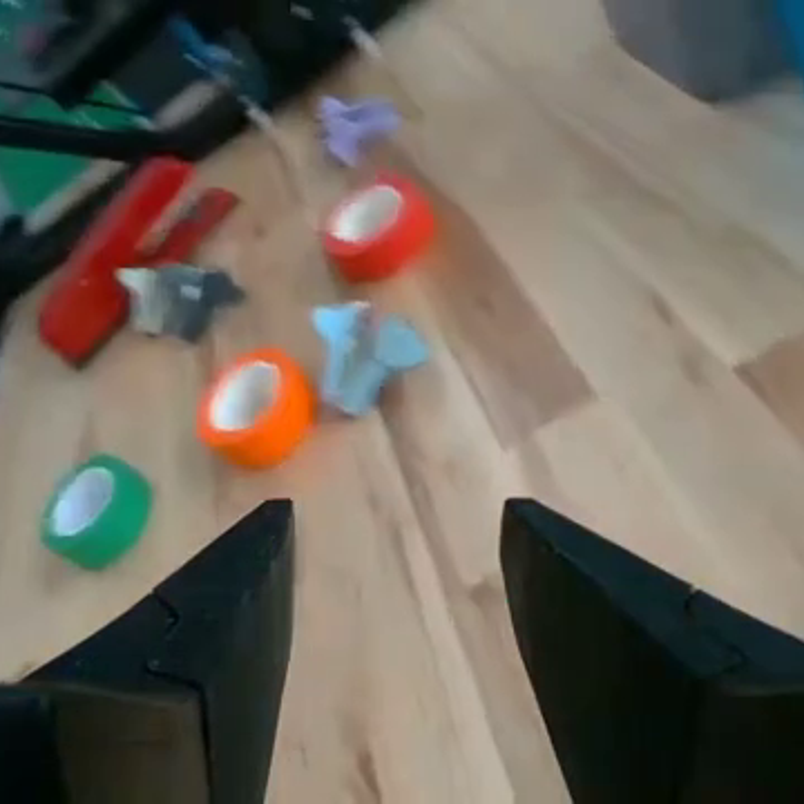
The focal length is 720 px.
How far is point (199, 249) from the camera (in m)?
0.558
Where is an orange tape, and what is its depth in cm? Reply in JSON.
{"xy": [253, 412], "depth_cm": 38.2}
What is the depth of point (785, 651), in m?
0.062
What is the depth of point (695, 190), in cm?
32.3
